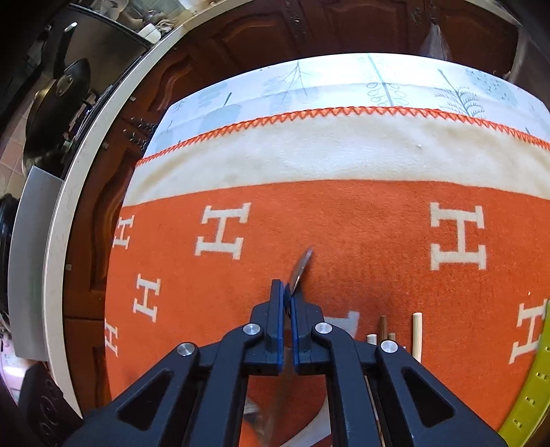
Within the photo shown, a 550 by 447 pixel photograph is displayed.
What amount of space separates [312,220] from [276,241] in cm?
3.4

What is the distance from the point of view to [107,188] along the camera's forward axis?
14.71 inches

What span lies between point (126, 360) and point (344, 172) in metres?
0.376

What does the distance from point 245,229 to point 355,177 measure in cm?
10.5

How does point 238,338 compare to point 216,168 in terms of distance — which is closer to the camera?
point 238,338

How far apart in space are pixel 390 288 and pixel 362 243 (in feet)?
0.128

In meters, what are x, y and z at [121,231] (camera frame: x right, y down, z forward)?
(-0.273, -0.006, 0.273)

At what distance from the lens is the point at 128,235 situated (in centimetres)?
26.1

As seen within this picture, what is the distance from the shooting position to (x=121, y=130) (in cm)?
39.0

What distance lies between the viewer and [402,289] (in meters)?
0.129

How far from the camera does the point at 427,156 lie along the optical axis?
0.145m

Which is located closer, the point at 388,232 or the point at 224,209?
the point at 388,232

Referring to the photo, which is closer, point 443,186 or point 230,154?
point 443,186

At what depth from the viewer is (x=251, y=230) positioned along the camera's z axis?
18.3 cm

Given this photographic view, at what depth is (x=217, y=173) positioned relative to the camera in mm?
219

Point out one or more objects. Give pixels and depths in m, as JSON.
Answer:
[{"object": "metal utensil", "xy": [301, 266], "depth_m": 0.152}]

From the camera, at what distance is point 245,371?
69mm

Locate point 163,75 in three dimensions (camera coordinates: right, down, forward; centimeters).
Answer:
(-43.9, -57.4, 49.5)
